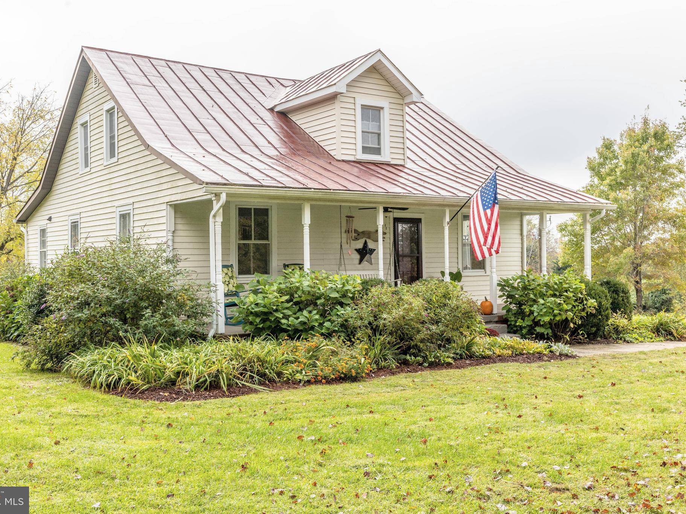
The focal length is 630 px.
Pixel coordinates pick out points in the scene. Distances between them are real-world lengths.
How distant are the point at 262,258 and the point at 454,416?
677 centimetres

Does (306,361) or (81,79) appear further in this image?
(81,79)

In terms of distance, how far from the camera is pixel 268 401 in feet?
23.9

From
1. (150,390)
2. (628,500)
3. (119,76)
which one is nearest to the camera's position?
(628,500)

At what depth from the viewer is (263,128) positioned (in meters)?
14.3

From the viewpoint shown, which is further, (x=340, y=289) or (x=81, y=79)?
(x=81, y=79)

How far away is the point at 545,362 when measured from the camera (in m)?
10.4

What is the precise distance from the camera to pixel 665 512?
4.32 meters

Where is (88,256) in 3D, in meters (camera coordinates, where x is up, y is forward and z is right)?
(0.01, 10.00, -4.06)

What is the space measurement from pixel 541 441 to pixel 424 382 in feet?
9.53

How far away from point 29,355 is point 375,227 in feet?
24.4

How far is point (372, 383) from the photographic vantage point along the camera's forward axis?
8.48 m

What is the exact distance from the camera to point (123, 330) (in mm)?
9339

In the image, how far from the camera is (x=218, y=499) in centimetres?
441

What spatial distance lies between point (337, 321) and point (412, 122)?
31.0 ft

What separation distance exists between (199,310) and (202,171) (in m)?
2.31

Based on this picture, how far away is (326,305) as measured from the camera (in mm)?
10333

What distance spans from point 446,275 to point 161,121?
6779 mm

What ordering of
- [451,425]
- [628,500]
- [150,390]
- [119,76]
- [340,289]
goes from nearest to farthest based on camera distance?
1. [628,500]
2. [451,425]
3. [150,390]
4. [340,289]
5. [119,76]

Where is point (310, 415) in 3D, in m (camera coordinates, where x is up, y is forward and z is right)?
(-1.67, 6.64, -0.34)

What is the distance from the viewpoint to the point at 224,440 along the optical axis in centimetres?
573

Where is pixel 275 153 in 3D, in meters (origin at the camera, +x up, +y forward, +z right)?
(2.16, 13.09, -1.41)

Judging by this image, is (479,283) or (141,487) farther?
(479,283)
